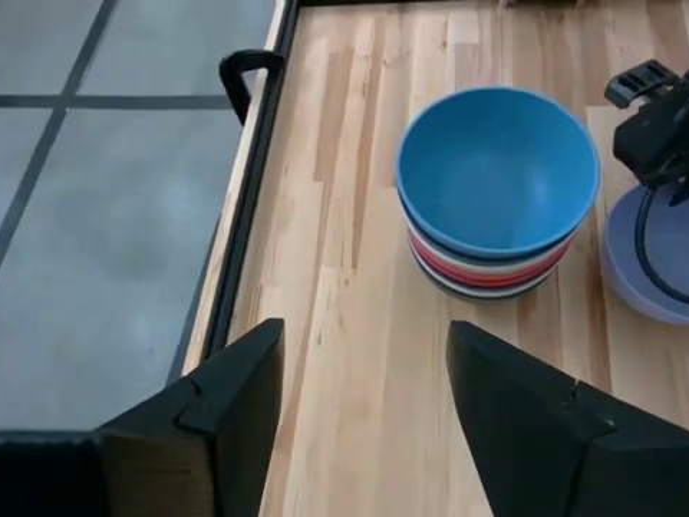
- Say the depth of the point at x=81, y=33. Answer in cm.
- 223.7 cm
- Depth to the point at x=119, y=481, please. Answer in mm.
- 40 mm
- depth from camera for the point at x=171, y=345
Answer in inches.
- 58.8 in
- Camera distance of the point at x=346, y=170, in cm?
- 61.3 cm
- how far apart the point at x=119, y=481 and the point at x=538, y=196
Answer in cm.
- 41.7 cm
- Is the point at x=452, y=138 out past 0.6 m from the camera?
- No
